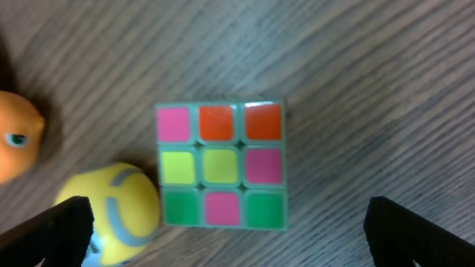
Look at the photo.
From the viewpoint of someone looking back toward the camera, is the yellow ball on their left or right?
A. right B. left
A
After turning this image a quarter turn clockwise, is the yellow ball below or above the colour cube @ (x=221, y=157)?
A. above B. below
A
